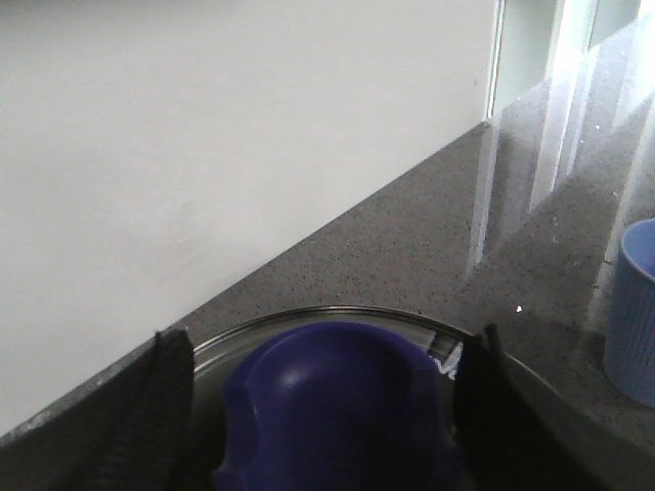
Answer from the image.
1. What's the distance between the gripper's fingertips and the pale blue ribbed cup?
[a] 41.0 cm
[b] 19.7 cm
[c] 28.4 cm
[c] 28.4 cm
